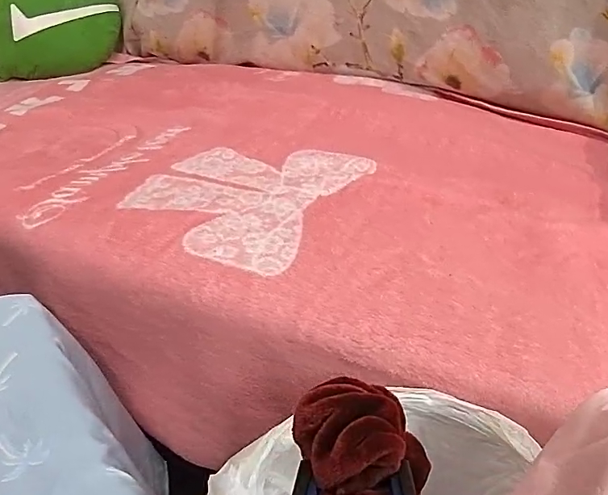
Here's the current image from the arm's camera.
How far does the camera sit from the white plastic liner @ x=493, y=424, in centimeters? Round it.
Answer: 32 centimeters
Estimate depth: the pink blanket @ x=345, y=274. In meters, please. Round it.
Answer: 0.43 meters
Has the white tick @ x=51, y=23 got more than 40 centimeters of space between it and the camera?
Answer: yep
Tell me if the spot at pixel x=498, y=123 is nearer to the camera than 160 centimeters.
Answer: yep
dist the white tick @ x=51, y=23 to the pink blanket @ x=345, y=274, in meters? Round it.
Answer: 1.03 meters
